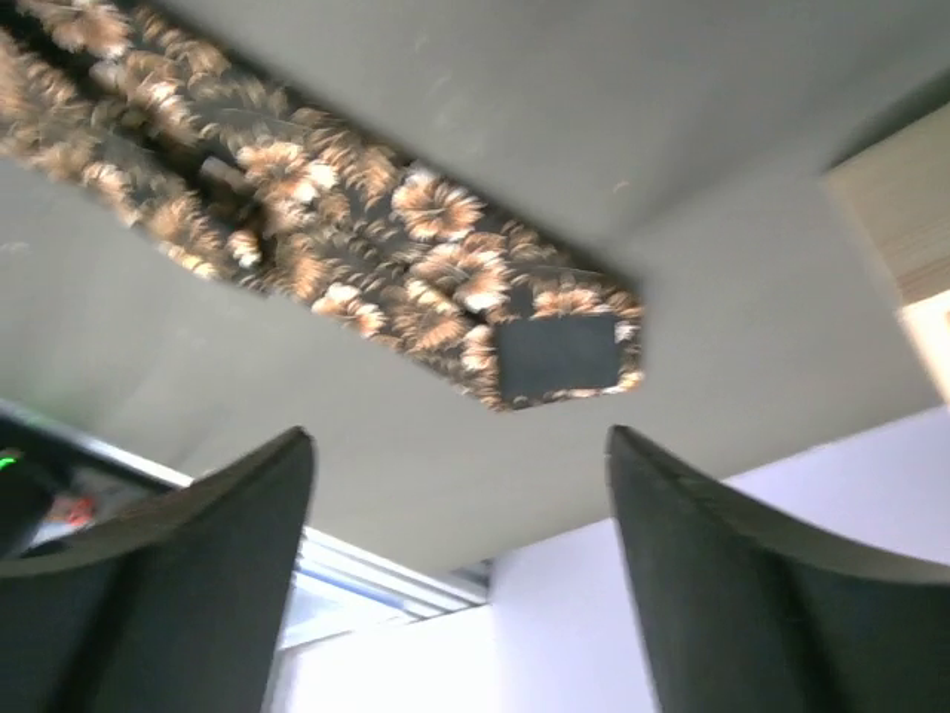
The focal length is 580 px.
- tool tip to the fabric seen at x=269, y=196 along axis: 7 centimeters
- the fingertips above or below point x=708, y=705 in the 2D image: Above
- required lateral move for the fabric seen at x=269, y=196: Left
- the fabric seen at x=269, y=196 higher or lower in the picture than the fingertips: Higher
